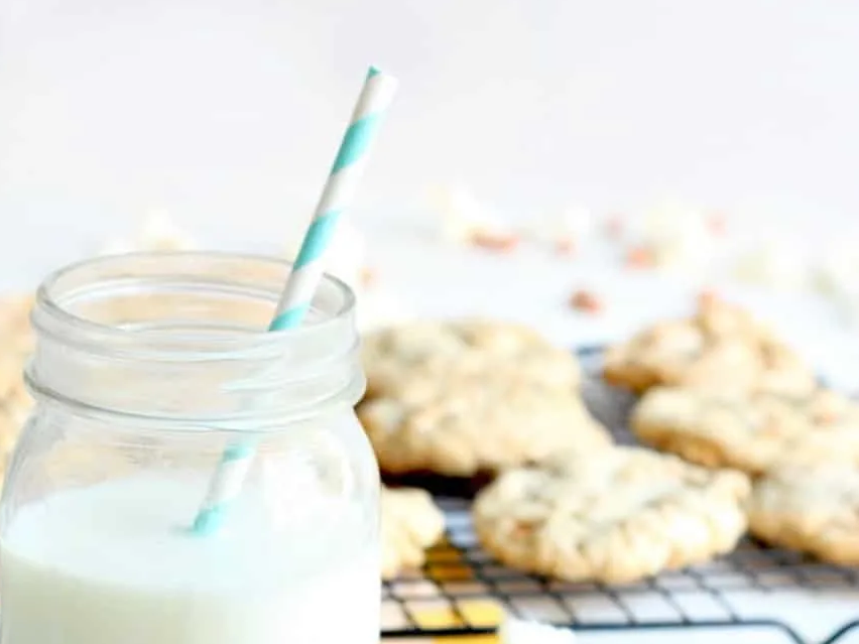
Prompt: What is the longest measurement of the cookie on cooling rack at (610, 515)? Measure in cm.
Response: It's 7.2 centimeters long.

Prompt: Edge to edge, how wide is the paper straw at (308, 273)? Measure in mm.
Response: 6 millimeters, roughly.

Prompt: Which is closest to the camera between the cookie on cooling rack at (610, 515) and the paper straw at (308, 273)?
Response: The paper straw is closer to the camera.

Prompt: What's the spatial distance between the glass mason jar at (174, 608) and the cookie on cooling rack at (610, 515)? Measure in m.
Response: ~0.246 meters

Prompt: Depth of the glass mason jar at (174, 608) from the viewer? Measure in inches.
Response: The glass mason jar at (174, 608) sits about 25.8 inches away.

